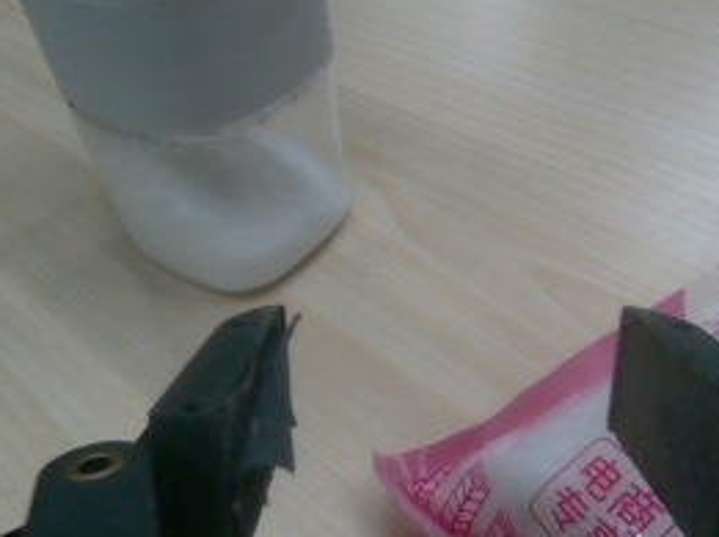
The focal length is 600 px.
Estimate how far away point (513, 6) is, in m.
0.372
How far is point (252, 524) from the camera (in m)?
0.078
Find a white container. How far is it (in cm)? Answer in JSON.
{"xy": [188, 56], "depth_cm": 14.8}
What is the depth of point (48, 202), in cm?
25.5
